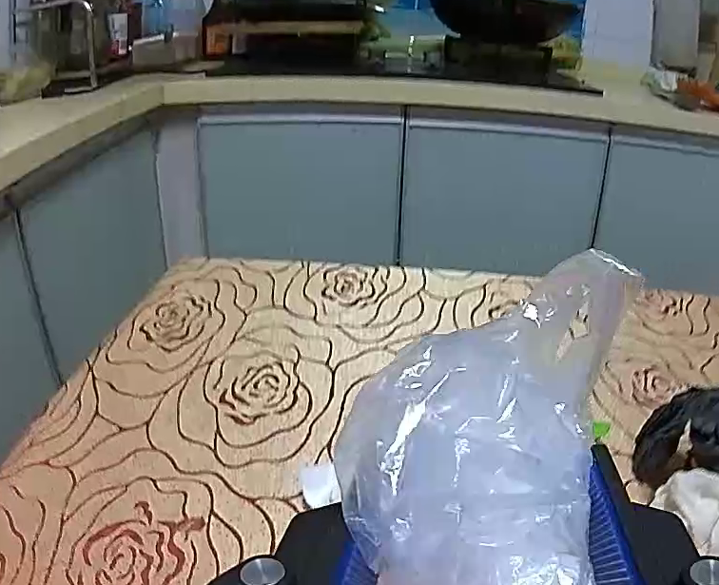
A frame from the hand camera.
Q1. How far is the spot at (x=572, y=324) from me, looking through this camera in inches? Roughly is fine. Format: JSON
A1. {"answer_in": 5}

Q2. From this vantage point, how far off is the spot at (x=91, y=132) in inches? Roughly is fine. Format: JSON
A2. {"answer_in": 28}

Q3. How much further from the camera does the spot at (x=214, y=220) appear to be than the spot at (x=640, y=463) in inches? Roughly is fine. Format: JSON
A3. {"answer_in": 31}

